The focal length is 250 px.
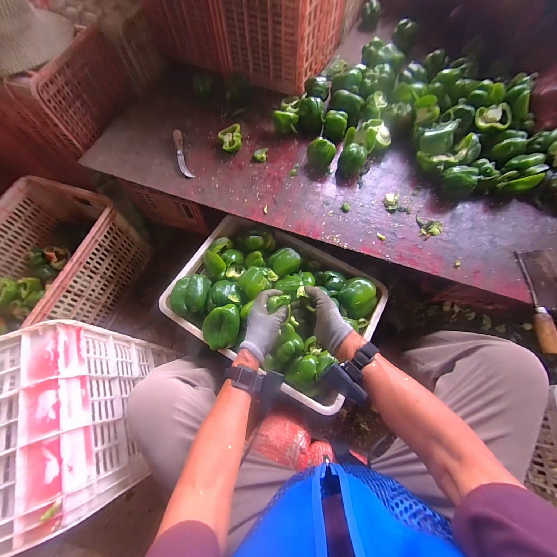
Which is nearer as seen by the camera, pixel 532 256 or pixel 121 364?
pixel 121 364

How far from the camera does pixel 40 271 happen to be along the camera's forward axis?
3.140 ft

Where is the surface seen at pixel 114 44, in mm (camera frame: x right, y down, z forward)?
(-608, -867, 911)

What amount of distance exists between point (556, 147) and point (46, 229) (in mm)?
1749

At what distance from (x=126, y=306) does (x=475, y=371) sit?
1119mm

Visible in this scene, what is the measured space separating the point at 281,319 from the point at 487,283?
0.515m

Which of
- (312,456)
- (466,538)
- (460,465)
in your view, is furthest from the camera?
(312,456)

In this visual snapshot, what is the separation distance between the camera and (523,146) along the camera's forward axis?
65.6cm

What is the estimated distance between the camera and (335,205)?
27.01 inches

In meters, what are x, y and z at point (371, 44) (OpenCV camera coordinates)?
(0.344, -0.862, 0.903)

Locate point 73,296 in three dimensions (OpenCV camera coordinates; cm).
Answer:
(-63.8, 5.7, 76.4)

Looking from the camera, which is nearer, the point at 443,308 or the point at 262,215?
the point at 262,215

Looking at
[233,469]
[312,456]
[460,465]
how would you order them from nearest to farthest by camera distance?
[460,465] < [233,469] < [312,456]

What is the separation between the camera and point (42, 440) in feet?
1.120

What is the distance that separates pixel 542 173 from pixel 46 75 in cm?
142.7

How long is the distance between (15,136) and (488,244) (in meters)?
1.687

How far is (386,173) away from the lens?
2.432ft

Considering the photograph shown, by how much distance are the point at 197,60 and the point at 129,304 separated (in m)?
0.990

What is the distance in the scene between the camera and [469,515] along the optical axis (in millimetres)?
233

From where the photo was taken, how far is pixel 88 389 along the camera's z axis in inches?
16.26

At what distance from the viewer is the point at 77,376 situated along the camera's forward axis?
0.401 metres

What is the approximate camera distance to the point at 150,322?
948mm

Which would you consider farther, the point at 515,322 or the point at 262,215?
the point at 515,322
